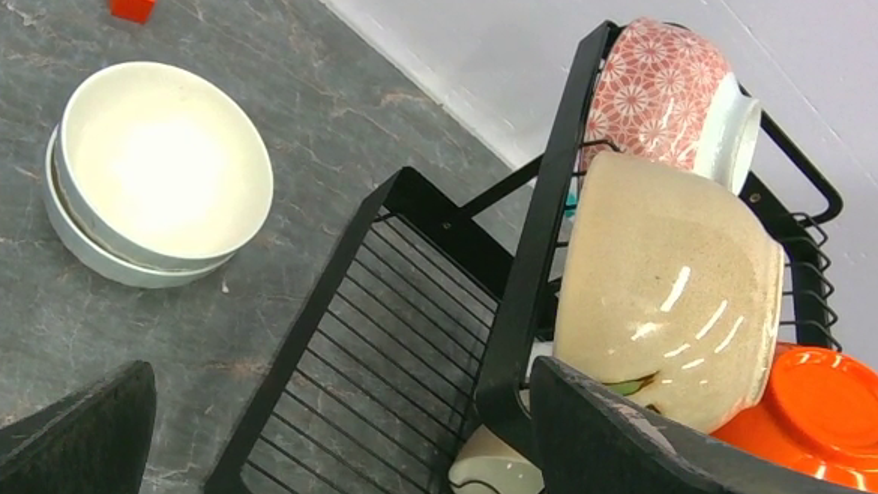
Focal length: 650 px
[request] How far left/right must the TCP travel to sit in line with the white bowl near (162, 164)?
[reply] Should be 9.5 cm to the left.
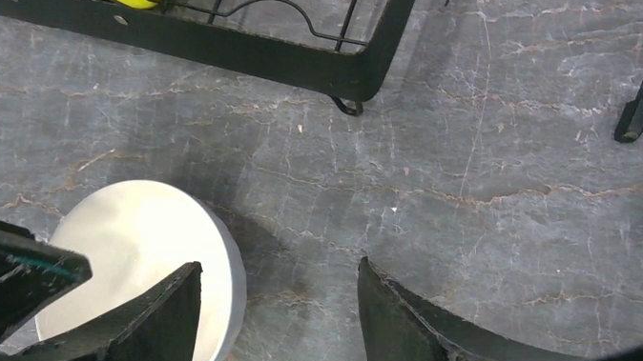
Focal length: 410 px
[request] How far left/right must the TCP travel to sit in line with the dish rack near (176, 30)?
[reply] Should be 5.8 cm to the left.
